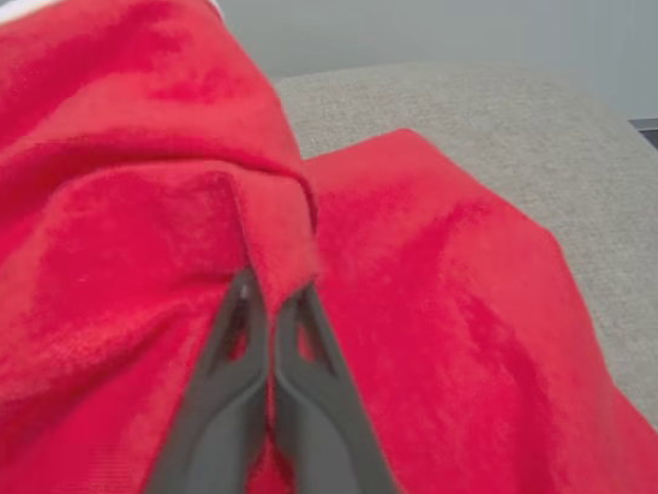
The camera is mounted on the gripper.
farther from camera (the spot at (329,15) vs the spot at (639,183)): The spot at (329,15)
farther from camera (the spot at (604,121) vs the spot at (578,245)): The spot at (604,121)
farther from camera (the spot at (562,53) vs the spot at (405,91)): The spot at (562,53)
3D distance between the spot at (329,15) and the spot at (604,121): 35 centimetres
range to the spot at (532,25): 67 centimetres
distance the spot at (562,53) to the spot at (405,91): 46 centimetres
distance the spot at (578,245) to the spot at (639,183): 6 centimetres
